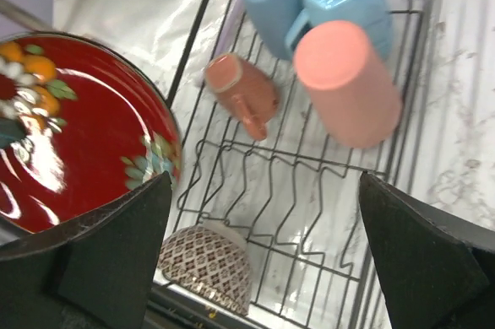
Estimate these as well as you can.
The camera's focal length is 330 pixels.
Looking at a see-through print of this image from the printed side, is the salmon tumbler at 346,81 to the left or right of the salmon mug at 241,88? right
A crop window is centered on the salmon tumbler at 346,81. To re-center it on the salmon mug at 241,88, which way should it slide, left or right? left
